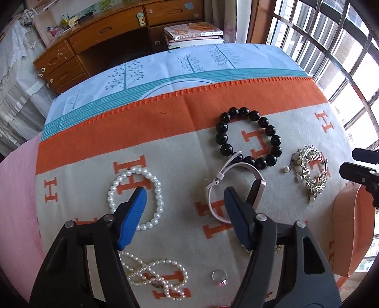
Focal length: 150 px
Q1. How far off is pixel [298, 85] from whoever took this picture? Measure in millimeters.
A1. Pixel [298, 85] sits about 216 mm away.

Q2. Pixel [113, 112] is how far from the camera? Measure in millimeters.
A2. 209 mm.

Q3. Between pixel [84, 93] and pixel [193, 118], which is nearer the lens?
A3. That's pixel [193, 118].

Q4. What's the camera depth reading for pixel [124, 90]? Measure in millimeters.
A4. Estimated at 229 mm.

